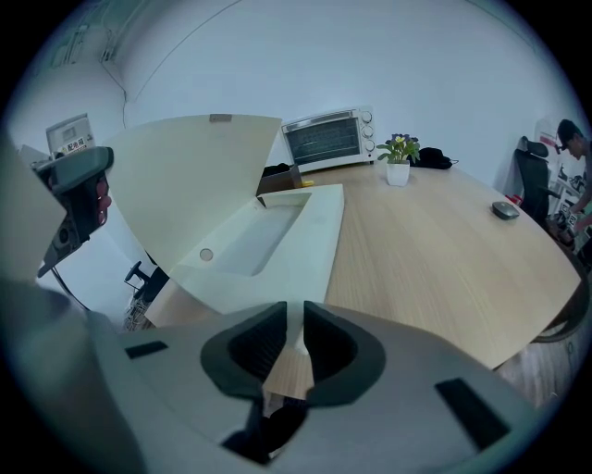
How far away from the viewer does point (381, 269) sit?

It's roughly 0.171m from the lens.

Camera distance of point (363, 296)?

Maybe 0.152m.

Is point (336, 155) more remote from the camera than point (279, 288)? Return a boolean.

True

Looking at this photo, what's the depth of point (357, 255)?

Close to 0.205m.

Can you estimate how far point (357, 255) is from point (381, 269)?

About 0.044m.

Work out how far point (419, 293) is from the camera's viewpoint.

0.127m, roughly.

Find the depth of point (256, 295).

Looks like 0.124m.

